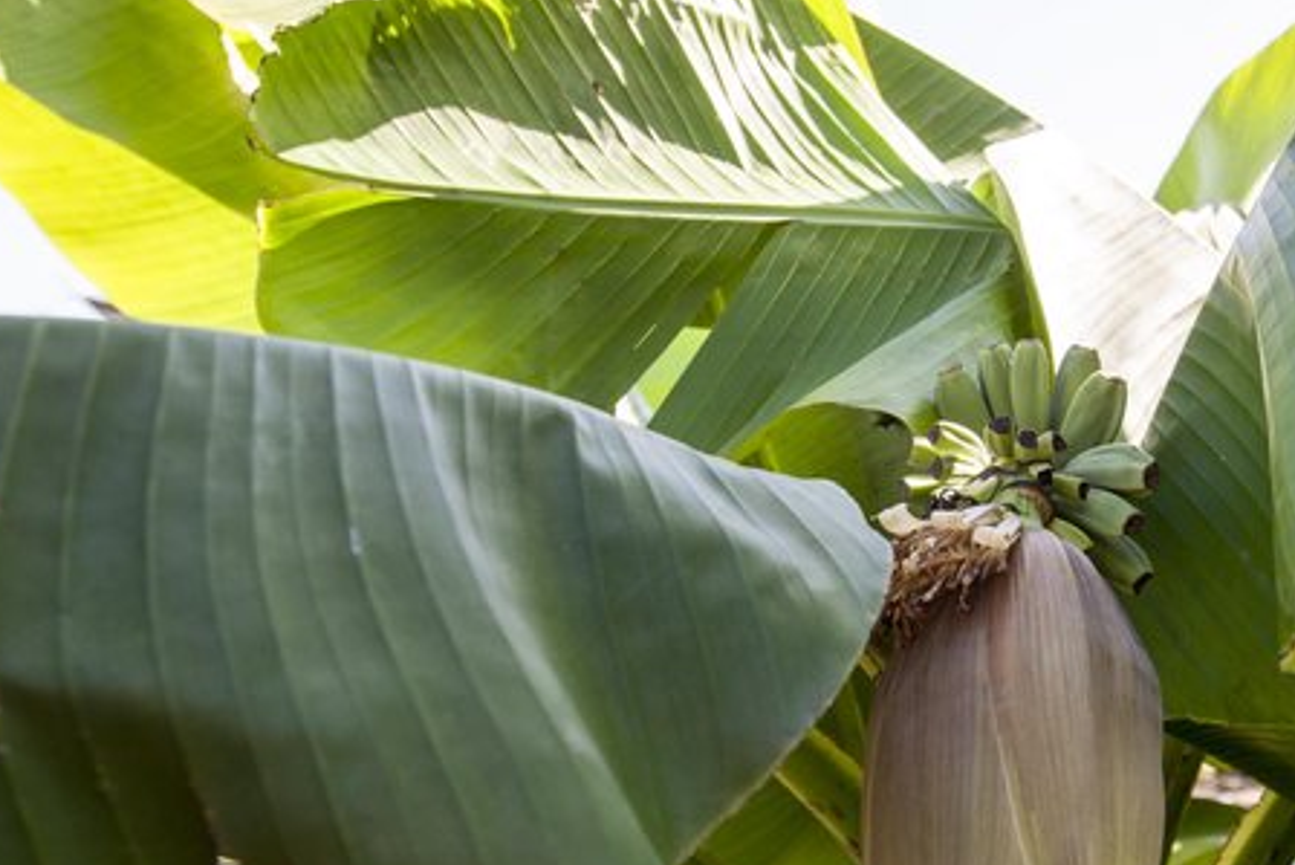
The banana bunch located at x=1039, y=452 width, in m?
~0.12 m
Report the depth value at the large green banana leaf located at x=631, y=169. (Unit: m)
~1.35 m
